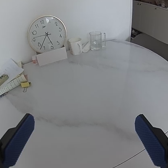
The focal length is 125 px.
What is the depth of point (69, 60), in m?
0.78
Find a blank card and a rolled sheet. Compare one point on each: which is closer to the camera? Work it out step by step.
Blank card: pixel (52, 56), depth ≈ 75.6 cm
Rolled sheet: pixel (5, 89), depth ≈ 59.5 cm
Comparison: 59.5 < 75.6
Closer to the camera: rolled sheet
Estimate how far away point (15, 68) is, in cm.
73.6
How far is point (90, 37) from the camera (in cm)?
80.7
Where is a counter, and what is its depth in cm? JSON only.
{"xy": [86, 92], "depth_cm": 56.9}
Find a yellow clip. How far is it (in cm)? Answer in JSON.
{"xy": [25, 84], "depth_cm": 62.2}
